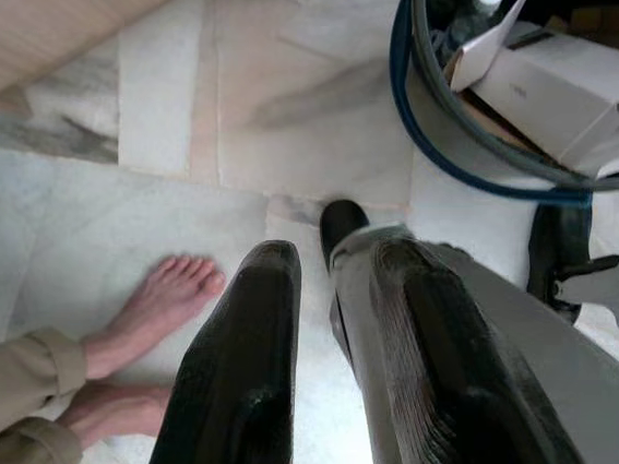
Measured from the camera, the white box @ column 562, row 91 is 41.9 centimeters away.
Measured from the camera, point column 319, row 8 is 64.6 centimeters away.
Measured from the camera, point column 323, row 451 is 63.9 centimeters away.
